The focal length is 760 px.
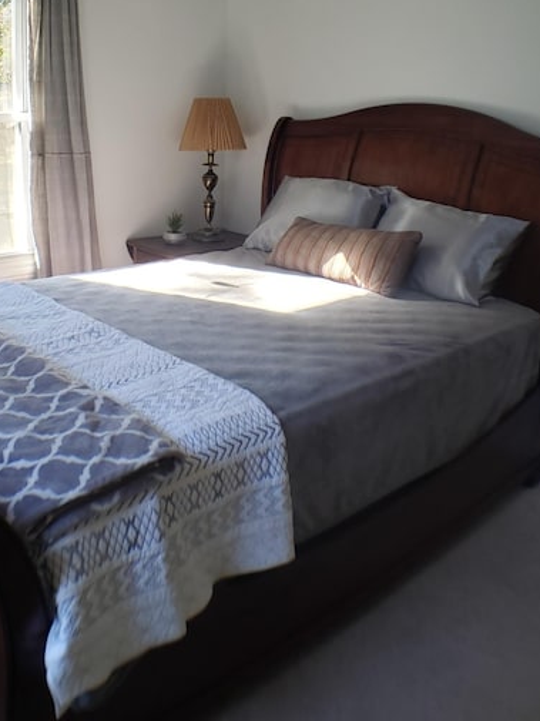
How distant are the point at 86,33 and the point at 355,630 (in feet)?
9.95

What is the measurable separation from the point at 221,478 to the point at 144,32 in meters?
2.96

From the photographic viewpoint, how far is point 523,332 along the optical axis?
2845mm

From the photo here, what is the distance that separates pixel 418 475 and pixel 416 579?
15.5 inches

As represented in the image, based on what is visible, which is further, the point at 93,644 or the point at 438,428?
the point at 438,428

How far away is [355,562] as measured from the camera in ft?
7.52

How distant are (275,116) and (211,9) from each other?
74 cm

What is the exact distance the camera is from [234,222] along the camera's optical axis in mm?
4534

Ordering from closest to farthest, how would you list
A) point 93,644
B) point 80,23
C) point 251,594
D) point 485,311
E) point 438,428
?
point 93,644, point 251,594, point 438,428, point 485,311, point 80,23

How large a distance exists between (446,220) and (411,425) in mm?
1141

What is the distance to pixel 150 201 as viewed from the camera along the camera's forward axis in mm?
4237

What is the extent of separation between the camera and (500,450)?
284 centimetres

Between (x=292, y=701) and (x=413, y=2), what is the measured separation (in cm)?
287

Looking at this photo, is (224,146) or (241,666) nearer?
(241,666)

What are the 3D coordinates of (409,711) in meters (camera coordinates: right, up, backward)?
(0.36, -0.91, -2.08)

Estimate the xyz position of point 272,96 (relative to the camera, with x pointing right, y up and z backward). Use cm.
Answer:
(1, 145, -409)

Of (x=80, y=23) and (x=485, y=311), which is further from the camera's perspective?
(x=80, y=23)

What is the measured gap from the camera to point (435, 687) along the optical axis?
216 centimetres

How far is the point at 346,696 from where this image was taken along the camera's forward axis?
2113 mm

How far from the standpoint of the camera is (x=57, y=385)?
79.1 inches

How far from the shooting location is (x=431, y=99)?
339 centimetres

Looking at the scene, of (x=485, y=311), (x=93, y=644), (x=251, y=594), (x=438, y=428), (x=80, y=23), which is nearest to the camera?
(x=93, y=644)

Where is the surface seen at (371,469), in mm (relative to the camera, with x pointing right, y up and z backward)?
(288, -308, -2226)
